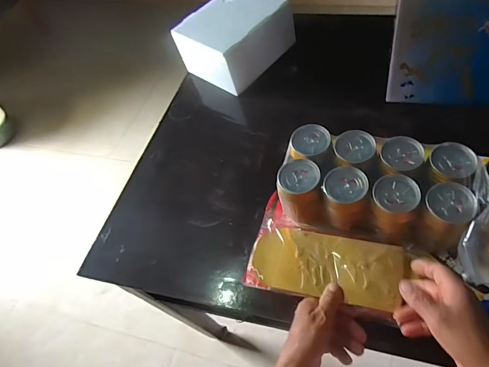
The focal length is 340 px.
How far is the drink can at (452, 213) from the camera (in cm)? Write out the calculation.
Endpoints: (445, 181), (445, 251)
True span ~ 9.6 cm
Span in pixels = 251 - 181 = 70 px
Depth = focal length * true span / span in pixels = 340 * 9.6 / 70 = 46.6 cm
